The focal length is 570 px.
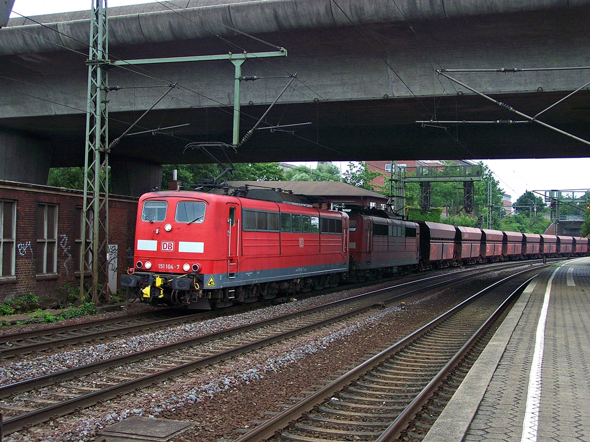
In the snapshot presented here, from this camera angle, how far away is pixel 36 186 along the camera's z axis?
15531 mm

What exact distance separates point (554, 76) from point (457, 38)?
3100 mm

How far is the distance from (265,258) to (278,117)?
7932 mm

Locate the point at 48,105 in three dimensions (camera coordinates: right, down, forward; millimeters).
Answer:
(-9164, -4288, 21031)

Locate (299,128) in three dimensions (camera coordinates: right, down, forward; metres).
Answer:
(0.18, -3.89, 23.83)

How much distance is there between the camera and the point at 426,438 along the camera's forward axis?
5.23m

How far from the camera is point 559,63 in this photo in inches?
655

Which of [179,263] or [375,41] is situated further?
[375,41]

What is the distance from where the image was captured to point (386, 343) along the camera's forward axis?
1128 cm

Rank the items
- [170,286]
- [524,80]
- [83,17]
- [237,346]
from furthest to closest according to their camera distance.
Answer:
[83,17], [524,80], [170,286], [237,346]

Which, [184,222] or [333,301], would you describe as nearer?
[184,222]

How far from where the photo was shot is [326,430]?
614 centimetres

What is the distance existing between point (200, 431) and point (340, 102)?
14441mm

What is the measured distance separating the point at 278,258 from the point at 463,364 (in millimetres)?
8204

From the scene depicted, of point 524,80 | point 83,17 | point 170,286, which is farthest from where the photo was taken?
point 83,17

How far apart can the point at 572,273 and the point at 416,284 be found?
14.7 meters

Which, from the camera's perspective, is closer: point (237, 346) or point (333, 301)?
point (237, 346)

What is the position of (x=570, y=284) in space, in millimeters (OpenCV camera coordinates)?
(12245, 2808, 25219)

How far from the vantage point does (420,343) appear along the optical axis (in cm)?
1158

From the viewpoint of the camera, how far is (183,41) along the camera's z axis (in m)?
18.9

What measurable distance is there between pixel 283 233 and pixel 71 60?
10184mm

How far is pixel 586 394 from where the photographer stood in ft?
22.4

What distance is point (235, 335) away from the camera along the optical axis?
11.6 metres
